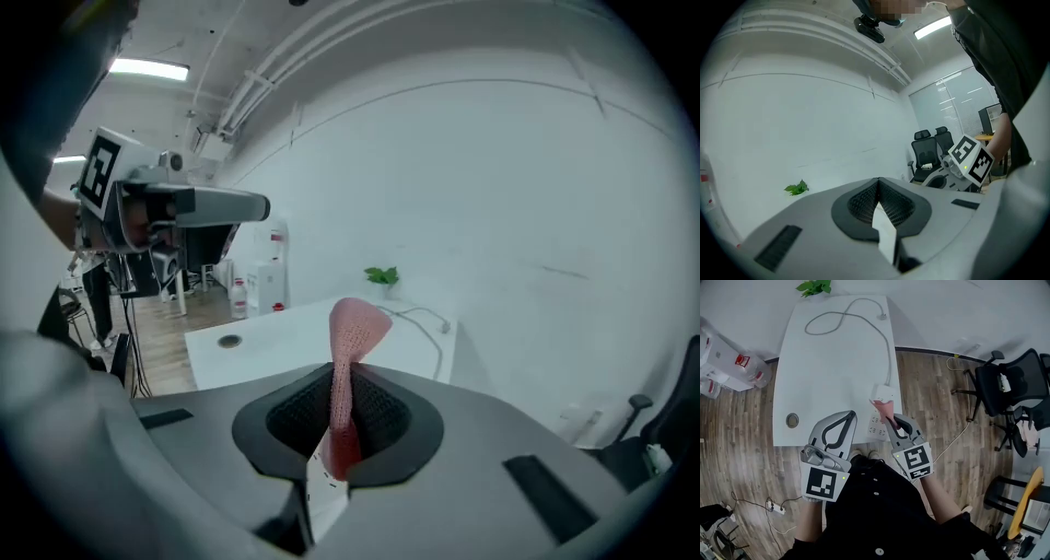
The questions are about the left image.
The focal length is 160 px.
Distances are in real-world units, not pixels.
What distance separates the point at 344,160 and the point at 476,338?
52.95 inches

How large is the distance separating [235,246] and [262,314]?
5.634 ft

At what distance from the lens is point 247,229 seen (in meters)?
2.081

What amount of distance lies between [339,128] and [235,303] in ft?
7.599

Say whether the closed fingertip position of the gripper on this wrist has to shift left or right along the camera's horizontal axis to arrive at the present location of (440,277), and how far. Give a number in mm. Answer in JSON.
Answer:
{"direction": "right", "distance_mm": 460}

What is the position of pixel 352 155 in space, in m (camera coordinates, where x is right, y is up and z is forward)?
(0.017, 0.866, 0.978)

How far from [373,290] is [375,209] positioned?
47.9cm

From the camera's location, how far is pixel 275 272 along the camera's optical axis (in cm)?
148.8

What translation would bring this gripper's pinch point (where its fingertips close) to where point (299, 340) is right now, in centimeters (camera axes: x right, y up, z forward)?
(-13.2, -11.3, 33.2)

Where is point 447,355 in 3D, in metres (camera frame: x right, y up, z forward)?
(0.280, -0.209, 0.408)

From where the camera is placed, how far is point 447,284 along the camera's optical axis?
744 millimetres

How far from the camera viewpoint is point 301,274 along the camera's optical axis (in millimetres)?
1431

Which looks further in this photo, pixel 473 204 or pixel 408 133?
pixel 408 133

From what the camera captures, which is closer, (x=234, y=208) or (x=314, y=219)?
(x=234, y=208)

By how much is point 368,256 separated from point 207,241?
0.914 metres

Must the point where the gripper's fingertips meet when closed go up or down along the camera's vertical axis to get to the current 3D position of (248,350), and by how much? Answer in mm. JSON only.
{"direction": "down", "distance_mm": 118}

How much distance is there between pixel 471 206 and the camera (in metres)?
0.630

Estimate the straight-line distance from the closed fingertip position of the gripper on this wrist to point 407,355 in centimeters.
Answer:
37.5

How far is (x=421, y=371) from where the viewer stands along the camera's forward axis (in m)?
0.345

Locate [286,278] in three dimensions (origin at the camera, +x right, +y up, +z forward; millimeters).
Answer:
(-623, 17, 1583)

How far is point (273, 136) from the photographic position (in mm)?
1555

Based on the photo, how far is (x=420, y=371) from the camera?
1.130ft

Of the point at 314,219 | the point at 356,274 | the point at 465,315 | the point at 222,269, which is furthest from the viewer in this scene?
the point at 222,269

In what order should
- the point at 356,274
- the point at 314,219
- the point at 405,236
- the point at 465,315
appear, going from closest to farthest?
the point at 465,315, the point at 405,236, the point at 356,274, the point at 314,219

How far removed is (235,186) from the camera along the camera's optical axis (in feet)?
7.770

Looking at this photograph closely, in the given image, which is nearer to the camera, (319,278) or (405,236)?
(405,236)

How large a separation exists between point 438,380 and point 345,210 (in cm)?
104.7
